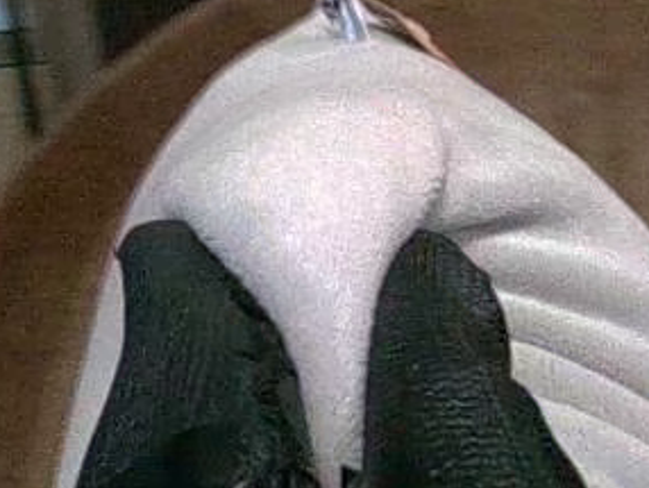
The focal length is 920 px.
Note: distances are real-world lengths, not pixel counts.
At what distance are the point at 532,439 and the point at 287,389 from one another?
17 millimetres

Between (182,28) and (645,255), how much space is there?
40.3cm

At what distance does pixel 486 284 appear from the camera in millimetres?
79

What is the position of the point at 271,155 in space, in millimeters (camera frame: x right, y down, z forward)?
(-5, -8, 81)

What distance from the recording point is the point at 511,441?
0.06 meters

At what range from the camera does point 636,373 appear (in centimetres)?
11.5

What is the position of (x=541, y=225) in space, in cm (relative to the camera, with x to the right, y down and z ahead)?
(2.7, -0.2, 11.8)

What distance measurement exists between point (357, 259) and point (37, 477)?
1.093 feet

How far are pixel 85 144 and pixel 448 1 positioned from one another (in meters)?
0.21

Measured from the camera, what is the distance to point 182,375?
6.3 centimetres

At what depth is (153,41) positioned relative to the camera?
19.15 inches

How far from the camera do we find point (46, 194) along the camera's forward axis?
430 millimetres

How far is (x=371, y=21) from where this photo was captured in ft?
0.47

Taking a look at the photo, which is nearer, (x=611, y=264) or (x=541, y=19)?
(x=611, y=264)

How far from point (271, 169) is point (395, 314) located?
17mm

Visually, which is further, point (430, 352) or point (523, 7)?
point (523, 7)

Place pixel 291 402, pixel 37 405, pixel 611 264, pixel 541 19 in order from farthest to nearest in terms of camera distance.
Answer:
pixel 541 19 > pixel 37 405 > pixel 611 264 > pixel 291 402

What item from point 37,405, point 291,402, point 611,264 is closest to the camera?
point 291,402

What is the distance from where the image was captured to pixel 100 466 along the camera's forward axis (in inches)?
2.41

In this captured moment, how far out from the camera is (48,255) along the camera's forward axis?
1.345ft

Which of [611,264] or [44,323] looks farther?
[44,323]

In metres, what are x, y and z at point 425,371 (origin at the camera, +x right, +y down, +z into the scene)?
(0.007, 0.009, 0.067)
